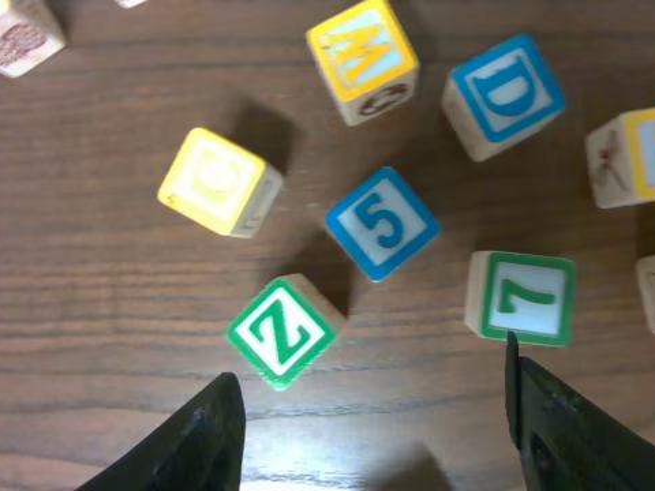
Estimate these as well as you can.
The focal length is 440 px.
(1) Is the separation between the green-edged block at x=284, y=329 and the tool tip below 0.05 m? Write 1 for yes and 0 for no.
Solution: 0
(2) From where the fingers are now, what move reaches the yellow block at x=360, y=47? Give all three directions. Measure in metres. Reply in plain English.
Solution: 0.00 m to the left, 0.07 m up and 0.10 m forward.
